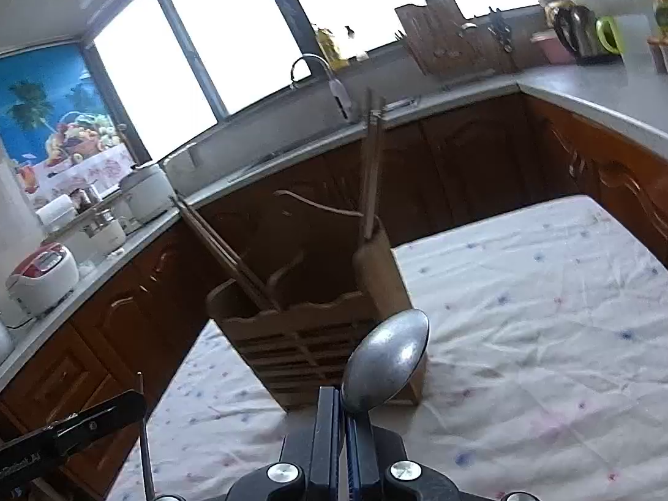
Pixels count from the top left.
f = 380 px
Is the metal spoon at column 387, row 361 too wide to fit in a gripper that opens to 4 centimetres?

no

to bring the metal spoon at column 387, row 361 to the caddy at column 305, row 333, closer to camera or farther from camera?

farther

